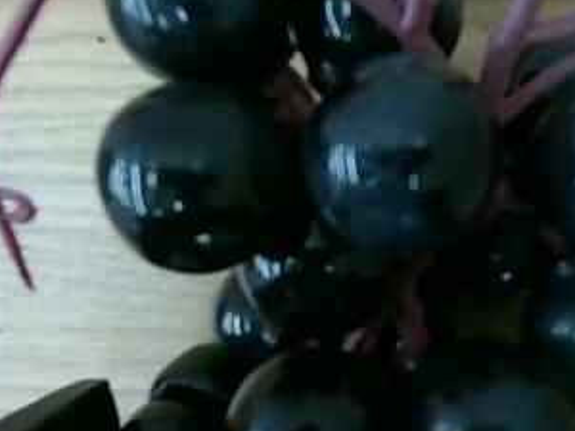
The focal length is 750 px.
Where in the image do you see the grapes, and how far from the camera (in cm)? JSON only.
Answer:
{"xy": [393, 226], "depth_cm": 7.0}

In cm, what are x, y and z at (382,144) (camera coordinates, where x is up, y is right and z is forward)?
(0.7, 0.9, 6.8)

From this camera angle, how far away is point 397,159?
6.8cm

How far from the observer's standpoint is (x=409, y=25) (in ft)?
0.264

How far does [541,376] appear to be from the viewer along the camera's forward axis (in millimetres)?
76

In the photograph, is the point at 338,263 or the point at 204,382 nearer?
the point at 338,263

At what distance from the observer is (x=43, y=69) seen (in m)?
0.143

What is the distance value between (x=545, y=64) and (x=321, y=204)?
36mm

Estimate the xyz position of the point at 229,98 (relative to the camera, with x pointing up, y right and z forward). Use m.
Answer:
(0.013, -0.006, 0.085)

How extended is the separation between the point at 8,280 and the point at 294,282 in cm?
8.3

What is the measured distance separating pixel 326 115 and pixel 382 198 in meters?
0.010

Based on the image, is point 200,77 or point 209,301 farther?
point 209,301

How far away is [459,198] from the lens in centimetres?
7.0

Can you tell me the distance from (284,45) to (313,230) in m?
0.022

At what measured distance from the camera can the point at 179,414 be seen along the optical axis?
110 millimetres

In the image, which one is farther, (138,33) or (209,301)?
(209,301)

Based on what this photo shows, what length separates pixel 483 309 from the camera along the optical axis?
119mm

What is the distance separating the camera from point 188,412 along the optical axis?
4.35 inches
